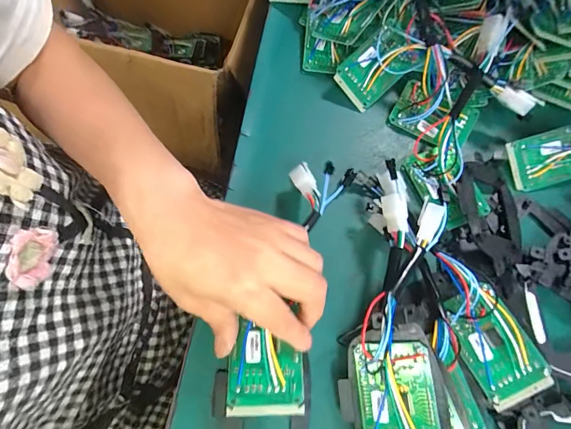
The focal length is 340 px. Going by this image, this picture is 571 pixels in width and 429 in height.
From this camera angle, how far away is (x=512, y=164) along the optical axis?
32.3 centimetres

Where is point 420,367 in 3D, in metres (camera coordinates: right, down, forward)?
(0.090, 0.102, 0.225)

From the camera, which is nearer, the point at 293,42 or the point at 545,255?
the point at 545,255

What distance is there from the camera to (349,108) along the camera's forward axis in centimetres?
33.9

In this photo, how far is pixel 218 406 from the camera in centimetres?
24.3

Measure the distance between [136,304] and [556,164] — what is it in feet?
1.380

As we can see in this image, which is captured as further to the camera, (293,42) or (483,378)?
(293,42)

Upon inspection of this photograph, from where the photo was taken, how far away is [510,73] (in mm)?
331

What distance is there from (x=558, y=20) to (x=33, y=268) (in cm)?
47.4

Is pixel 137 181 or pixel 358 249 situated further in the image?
pixel 358 249

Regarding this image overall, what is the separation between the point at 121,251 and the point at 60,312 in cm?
7.8

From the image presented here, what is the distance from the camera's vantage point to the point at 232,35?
1021 millimetres

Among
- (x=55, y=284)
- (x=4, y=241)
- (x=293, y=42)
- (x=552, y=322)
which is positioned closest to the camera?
(x=4, y=241)

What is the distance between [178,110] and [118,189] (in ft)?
1.101

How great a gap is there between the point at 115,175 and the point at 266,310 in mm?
121

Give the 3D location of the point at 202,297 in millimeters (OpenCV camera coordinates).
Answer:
(-48, 48, 196)

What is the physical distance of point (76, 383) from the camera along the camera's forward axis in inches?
10.45

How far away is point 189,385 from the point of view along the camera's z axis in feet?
0.803

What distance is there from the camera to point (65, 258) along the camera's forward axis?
0.240 m

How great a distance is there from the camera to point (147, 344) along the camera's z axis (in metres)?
0.363

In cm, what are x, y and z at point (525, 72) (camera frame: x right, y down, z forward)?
(22.7, -13.4, 31.9)

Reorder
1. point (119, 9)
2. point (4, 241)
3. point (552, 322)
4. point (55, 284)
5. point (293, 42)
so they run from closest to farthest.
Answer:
point (4, 241) → point (55, 284) → point (552, 322) → point (293, 42) → point (119, 9)
